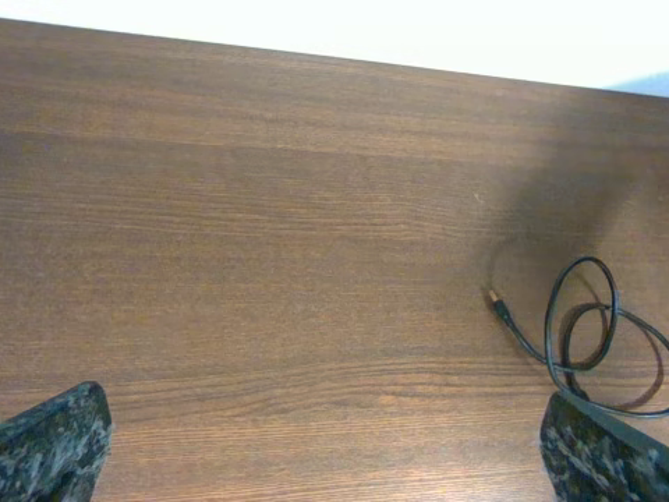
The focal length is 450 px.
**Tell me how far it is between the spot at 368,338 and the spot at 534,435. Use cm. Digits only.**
18.5

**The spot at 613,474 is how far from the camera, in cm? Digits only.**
7.4

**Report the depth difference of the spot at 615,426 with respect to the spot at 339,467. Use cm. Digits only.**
-30.6

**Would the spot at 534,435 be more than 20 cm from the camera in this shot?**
Yes

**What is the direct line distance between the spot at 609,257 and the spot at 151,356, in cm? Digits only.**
51.8

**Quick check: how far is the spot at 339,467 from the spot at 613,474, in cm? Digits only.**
34.5

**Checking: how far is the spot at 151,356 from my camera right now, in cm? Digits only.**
38.6

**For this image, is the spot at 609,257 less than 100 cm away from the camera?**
Yes

